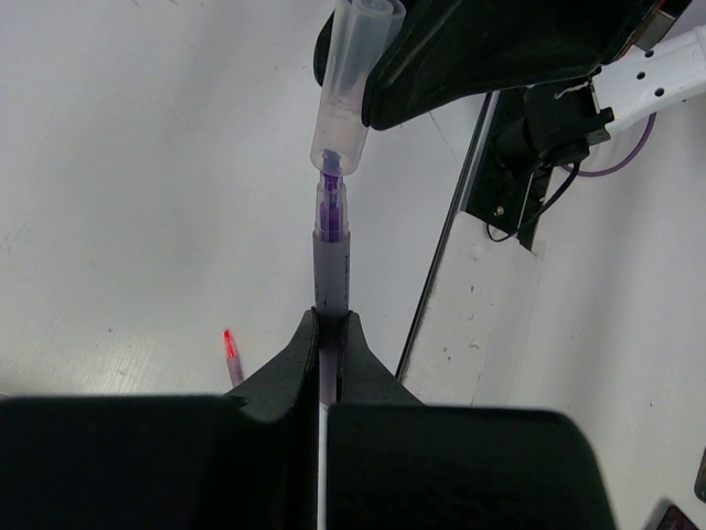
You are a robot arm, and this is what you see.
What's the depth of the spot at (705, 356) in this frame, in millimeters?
I'd estimate 625 mm.
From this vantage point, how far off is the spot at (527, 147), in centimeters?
Somewhere near 48.0 cm.
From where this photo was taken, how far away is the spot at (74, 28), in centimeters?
It's 41.7 cm away.
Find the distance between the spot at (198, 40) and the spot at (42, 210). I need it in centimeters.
They're about 23.2 cm apart.
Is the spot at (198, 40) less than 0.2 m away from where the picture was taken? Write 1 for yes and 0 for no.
0
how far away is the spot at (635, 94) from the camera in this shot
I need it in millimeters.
About 381 mm.
